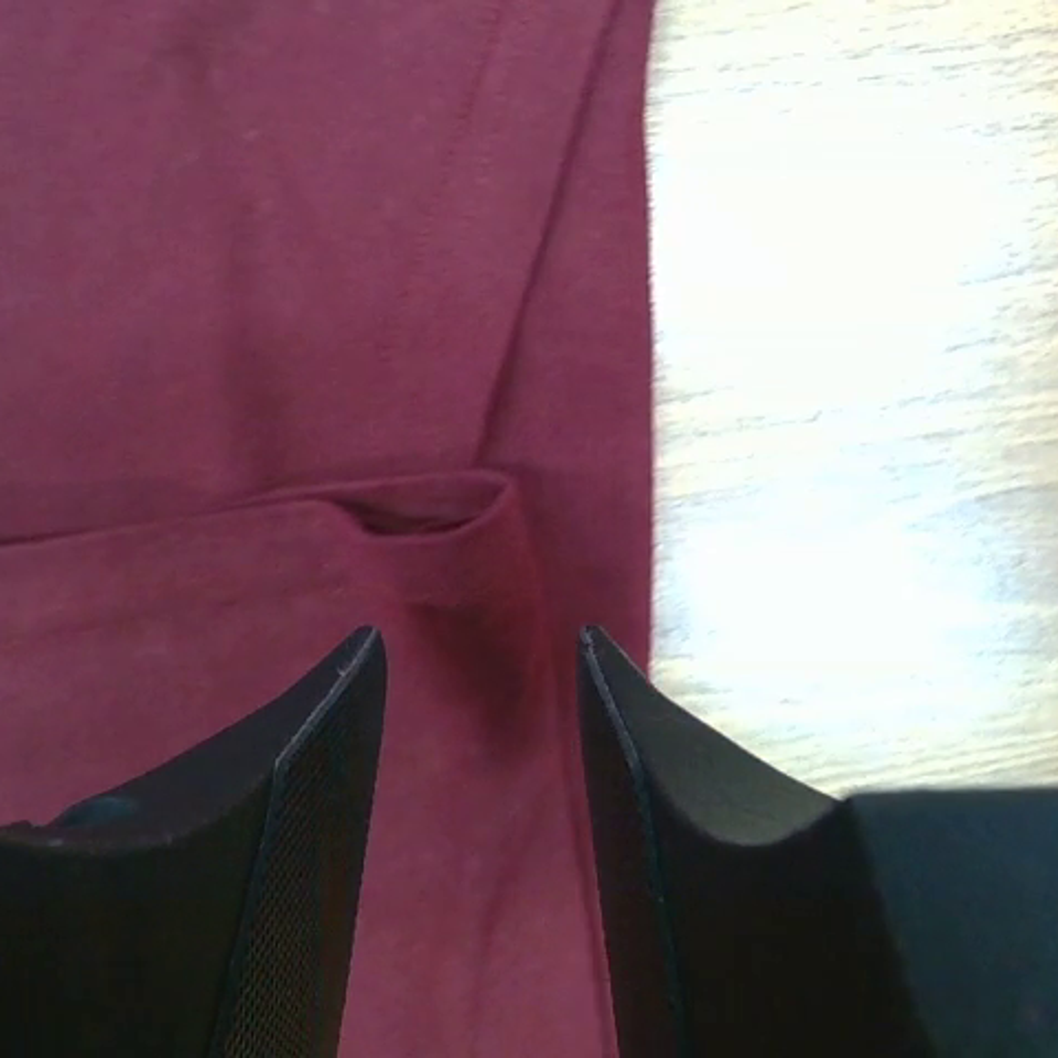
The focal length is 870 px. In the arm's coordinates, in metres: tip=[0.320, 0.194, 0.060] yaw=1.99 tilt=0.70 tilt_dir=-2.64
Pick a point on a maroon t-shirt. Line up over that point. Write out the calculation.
Maroon t-shirt: pixel (223, 318)
Spot straight below the gripper: (492, 601)
Error right in the image: about -0.055 m
Error up in the image: about 0.058 m
Image right, in the arm's axes = (cos(yaw), sin(yaw)) = (cos(1.99), sin(1.99)) = (-0.407, 0.913)
Image up, in the arm's axes = (-sin(yaw), cos(yaw)) = (-0.913, -0.407)
Move = error right * image right + error up * image up = -0.055 * (-0.407, 0.913) + 0.058 * (-0.913, -0.407) = (-0.031, -0.074) m
Goal = tip + move = (0.320, 0.194) + (-0.031, -0.074) = (0.289, 0.120) m
Length of the move = sqrt((-0.031)^2 + (-0.074)^2) = 0.080 m
Lined up to begin with (within 0.02 m)? 0.080 >= 0.02, so no
